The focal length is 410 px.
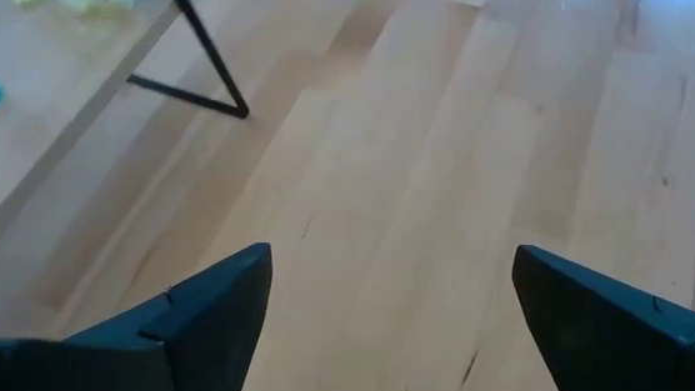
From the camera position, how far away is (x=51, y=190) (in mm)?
411

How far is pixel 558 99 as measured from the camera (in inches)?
15.47

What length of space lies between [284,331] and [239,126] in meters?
0.214

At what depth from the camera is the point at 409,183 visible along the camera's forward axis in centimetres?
37.1

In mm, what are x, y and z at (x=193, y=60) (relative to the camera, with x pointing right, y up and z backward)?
(-179, 157, -472)

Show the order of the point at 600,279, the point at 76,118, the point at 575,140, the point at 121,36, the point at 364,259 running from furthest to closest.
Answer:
the point at 575,140 > the point at 364,259 > the point at 121,36 > the point at 76,118 > the point at 600,279

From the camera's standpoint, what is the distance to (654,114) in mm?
374

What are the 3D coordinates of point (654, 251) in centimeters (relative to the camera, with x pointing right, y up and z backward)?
(24.8, -4.6, -31.9)

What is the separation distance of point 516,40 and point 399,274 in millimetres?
288

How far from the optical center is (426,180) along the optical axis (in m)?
0.369

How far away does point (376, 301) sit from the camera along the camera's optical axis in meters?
0.326

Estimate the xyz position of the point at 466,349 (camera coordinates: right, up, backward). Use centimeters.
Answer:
(9.1, -11.7, -30.3)

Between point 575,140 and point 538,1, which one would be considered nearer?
point 575,140

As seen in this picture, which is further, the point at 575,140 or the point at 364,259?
the point at 575,140

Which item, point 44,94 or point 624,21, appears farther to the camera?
point 624,21

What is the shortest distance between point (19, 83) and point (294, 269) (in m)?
0.234

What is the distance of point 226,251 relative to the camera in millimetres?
361

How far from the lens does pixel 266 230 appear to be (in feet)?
1.201

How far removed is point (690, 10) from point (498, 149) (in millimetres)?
280

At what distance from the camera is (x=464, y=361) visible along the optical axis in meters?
0.299

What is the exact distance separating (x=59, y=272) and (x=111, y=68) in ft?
0.704

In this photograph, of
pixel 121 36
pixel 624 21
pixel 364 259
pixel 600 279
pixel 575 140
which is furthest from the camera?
pixel 624 21

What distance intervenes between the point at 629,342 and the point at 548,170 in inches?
12.86
